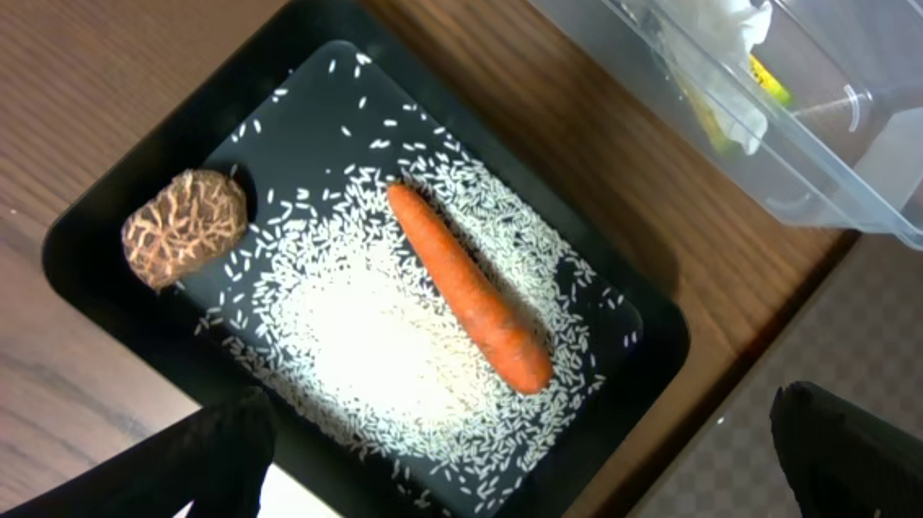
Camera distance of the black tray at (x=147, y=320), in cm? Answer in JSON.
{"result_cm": 26.5}
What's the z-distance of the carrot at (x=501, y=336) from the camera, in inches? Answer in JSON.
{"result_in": 10.9}
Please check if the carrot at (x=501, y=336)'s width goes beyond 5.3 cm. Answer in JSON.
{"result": false}
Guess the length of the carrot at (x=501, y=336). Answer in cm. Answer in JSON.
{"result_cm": 13.6}
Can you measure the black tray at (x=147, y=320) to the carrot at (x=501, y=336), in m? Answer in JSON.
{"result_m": 0.179}
